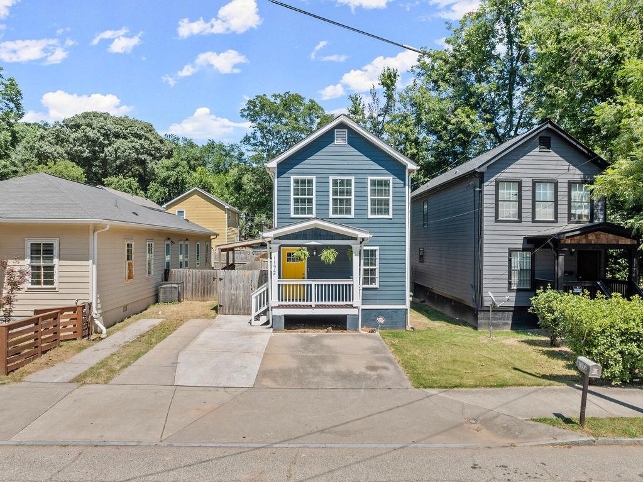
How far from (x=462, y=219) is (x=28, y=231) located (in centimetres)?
1557

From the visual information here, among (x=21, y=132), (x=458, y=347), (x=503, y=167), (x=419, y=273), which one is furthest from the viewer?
(x=21, y=132)

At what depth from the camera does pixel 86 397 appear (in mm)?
7290

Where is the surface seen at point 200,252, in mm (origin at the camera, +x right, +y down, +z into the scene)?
(-8084, 795, 25588)

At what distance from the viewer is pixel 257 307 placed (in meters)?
14.3

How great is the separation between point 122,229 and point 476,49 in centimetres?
2794

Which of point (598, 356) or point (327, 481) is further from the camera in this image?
point (598, 356)

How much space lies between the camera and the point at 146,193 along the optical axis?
154ft

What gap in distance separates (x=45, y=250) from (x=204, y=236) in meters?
14.6

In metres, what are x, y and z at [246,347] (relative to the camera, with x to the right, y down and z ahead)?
(-2.13, 3.02, 10.94)

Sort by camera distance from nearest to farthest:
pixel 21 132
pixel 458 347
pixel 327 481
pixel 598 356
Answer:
pixel 327 481 → pixel 598 356 → pixel 458 347 → pixel 21 132

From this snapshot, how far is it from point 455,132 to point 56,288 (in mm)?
26452

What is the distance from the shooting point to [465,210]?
1582 centimetres

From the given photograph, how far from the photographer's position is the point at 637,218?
44.8 feet

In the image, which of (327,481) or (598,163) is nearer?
(327,481)

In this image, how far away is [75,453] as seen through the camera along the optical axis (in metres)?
5.40

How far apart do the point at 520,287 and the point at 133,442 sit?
13.8 metres

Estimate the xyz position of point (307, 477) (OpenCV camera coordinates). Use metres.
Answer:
(-0.19, 3.05, 4.95)

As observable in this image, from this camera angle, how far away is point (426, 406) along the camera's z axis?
23.7 feet

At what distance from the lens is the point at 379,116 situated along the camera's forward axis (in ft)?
112

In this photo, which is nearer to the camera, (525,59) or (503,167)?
(503,167)

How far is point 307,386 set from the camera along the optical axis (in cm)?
821

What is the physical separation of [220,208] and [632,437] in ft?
104
